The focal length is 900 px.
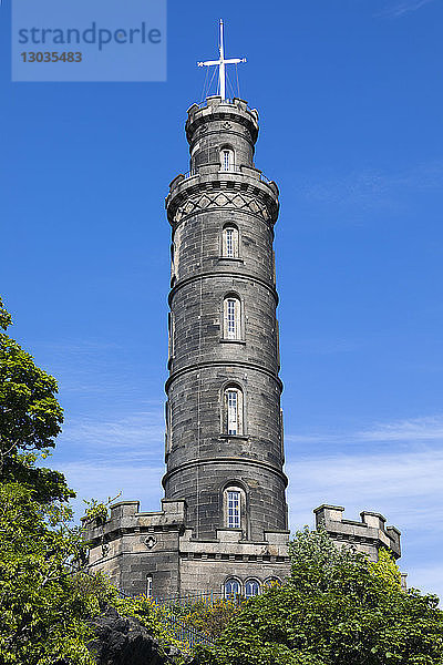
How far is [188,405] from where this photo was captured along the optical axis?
127 ft

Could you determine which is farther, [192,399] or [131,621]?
[192,399]

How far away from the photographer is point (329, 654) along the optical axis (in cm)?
2316

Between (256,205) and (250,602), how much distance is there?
849 inches

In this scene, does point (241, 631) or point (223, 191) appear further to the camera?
point (223, 191)

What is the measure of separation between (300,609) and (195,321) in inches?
700

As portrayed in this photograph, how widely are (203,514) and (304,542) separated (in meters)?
4.94

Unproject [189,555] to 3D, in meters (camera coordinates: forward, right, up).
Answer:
(32.88, -1.15, -8.16)

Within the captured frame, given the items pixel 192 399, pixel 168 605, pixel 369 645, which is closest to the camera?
pixel 369 645

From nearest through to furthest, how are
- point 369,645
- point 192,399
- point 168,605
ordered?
point 369,645 < point 168,605 < point 192,399

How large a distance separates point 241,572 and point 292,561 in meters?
1.97

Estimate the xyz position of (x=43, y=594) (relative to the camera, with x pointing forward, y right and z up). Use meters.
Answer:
(19.80, -3.91, -5.77)

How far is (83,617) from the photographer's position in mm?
21203

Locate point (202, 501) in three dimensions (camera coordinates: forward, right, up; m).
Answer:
(36.22, -0.78, -6.80)

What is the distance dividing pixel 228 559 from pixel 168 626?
18.8 feet

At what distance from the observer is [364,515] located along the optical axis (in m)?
35.9

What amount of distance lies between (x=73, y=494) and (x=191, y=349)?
13.6 m

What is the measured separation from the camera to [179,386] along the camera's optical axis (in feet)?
129

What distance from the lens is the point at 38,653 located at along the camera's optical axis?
63.7 ft

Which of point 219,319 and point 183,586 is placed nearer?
point 183,586

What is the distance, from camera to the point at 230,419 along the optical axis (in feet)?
125

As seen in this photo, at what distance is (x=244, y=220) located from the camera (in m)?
42.1

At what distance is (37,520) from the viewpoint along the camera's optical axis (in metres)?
22.3
